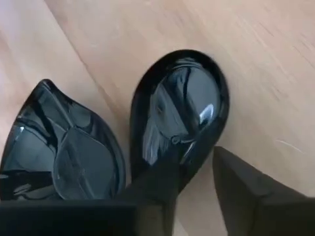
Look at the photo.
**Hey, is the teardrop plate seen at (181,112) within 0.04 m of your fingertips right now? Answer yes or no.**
yes

